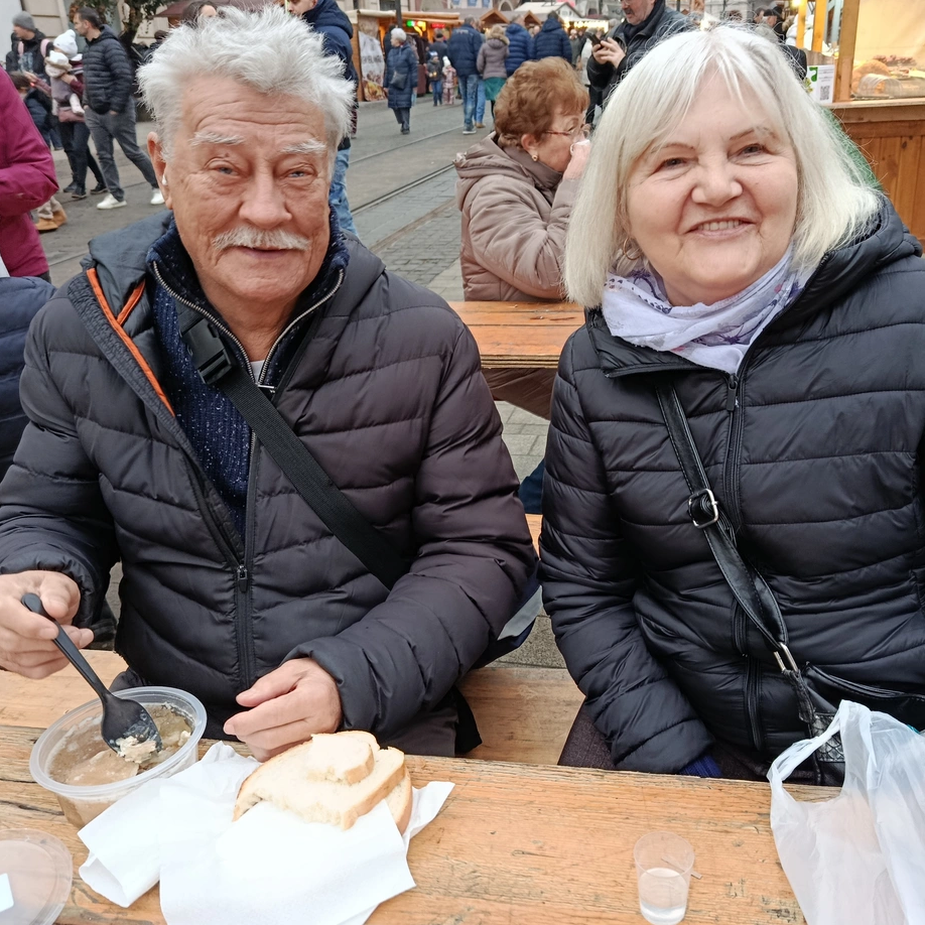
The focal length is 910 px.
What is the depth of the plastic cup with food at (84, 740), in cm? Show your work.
Endpoints: (43, 787), (199, 701)
True size ≈ 13.2 cm
Size in the image = √((199 - 43)² + (787 - 701)²) = 178 px
Depth = focal length · true size / size in the image = 910 · 13.2 / 178 = 67.5 cm
